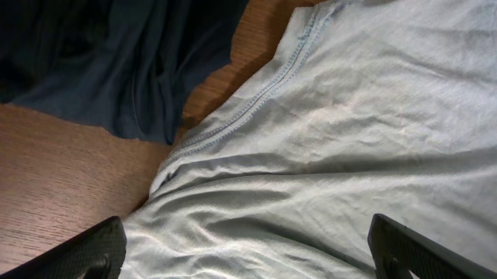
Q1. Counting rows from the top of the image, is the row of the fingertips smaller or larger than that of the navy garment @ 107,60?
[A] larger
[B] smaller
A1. [A] larger

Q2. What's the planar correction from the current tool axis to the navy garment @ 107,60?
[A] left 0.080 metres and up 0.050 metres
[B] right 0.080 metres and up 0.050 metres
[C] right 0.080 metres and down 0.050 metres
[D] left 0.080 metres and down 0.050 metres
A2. [A] left 0.080 metres and up 0.050 metres

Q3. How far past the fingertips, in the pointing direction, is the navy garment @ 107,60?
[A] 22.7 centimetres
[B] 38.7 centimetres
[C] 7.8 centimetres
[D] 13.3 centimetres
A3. [C] 7.8 centimetres

